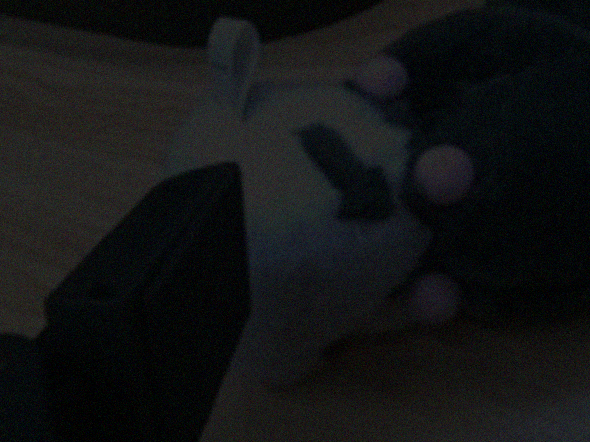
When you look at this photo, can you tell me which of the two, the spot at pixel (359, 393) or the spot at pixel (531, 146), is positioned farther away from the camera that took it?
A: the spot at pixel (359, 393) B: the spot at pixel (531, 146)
A
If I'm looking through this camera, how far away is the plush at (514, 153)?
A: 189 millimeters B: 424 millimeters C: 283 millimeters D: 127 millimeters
D
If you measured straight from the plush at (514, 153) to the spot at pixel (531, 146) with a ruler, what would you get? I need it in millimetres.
3 millimeters
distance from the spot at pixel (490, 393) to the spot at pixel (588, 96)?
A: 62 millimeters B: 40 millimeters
A
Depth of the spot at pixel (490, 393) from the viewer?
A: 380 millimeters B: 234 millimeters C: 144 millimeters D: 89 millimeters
C
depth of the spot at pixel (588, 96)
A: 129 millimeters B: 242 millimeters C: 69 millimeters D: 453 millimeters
A
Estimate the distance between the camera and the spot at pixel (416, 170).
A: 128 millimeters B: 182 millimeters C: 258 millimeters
A
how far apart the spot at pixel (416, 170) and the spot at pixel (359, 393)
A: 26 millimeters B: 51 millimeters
B
